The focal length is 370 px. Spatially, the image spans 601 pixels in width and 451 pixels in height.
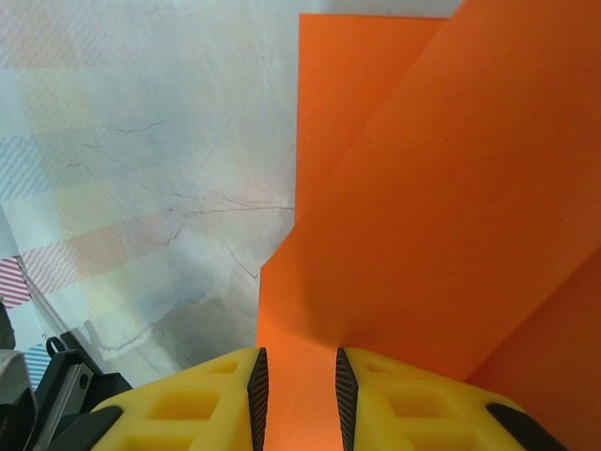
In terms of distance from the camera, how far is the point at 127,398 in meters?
0.07

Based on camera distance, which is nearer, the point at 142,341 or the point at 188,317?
the point at 188,317

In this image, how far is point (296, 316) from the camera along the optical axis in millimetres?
95

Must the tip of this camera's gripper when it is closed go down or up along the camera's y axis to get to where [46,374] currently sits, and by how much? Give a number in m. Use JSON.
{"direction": "down", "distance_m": 0.024}

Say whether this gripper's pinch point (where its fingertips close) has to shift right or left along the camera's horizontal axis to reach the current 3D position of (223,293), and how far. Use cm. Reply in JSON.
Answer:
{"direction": "left", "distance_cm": 2.8}

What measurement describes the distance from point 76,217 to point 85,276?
0.196 ft

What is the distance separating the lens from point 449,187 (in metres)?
0.06

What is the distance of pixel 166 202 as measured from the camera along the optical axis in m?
0.15

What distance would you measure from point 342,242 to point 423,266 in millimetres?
18

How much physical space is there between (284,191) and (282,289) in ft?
0.08

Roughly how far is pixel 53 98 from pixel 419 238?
0.704 feet

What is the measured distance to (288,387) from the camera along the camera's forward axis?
110 millimetres

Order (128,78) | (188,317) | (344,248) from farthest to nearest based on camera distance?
(188,317)
(128,78)
(344,248)

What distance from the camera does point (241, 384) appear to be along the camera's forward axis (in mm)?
70

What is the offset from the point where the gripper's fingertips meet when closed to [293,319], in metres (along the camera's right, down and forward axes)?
(-0.002, -0.011, 0.004)

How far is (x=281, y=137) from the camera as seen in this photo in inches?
3.58

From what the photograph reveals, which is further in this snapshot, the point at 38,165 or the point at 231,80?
the point at 38,165

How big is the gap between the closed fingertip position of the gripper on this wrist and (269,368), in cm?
2.3

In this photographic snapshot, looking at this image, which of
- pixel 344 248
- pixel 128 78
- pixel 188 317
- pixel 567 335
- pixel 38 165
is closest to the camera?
pixel 567 335

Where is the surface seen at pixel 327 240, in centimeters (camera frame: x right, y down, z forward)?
(0.7, 0.3, 8.1)

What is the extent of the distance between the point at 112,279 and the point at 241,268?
0.15 meters

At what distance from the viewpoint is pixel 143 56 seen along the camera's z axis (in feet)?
0.40

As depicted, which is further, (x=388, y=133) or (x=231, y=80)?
(x=231, y=80)

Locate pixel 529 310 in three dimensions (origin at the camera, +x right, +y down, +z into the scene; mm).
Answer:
(38, 14, 60)

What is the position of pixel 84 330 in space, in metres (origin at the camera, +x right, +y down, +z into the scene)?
(-0.209, 0.102, 0.362)

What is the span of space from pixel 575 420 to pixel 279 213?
0.244 feet

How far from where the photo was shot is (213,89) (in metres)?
0.10
